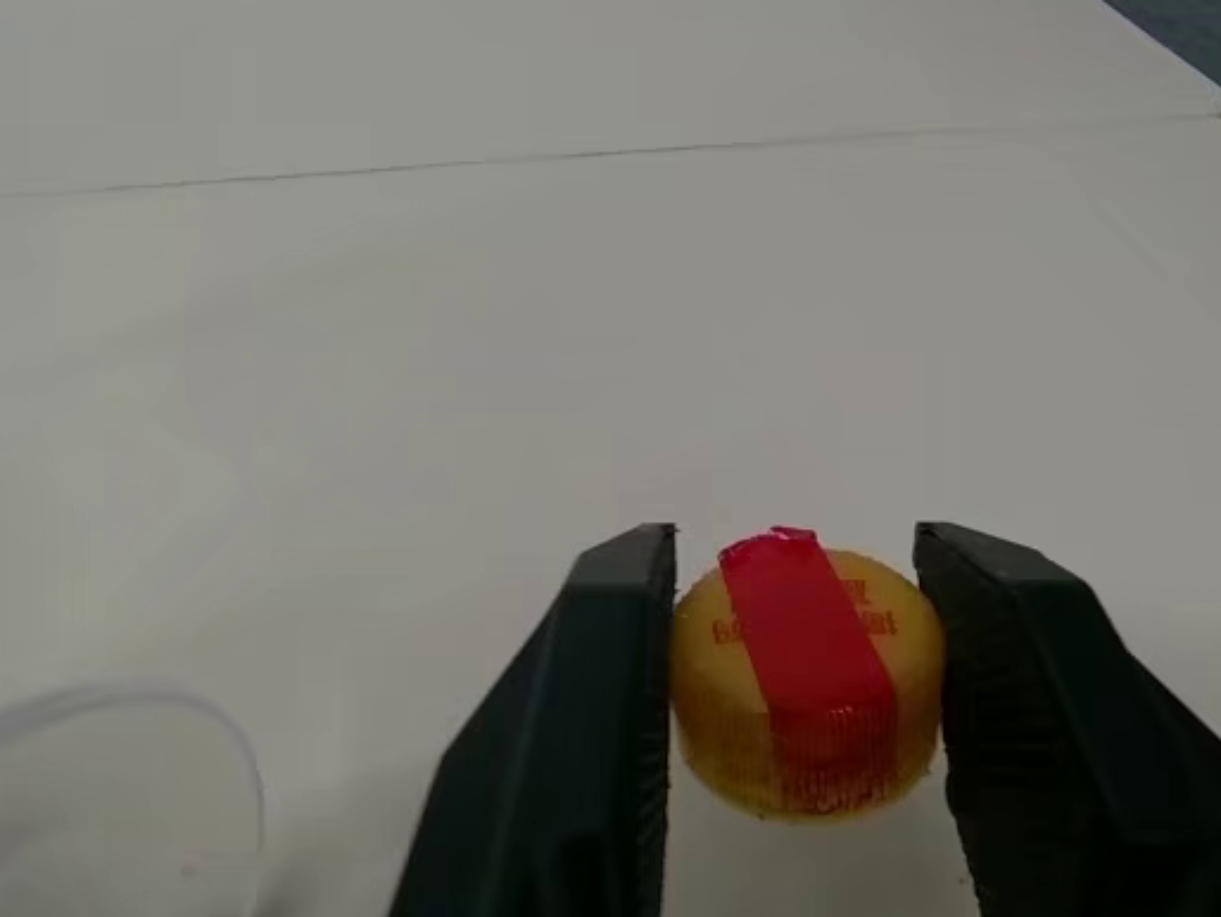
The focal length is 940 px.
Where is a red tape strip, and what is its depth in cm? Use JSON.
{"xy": [825, 685], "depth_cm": 7.7}
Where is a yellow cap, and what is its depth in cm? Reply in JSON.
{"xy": [837, 751], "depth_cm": 7.7}
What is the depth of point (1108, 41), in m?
0.345
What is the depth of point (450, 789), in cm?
6.3
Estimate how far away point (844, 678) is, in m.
0.077
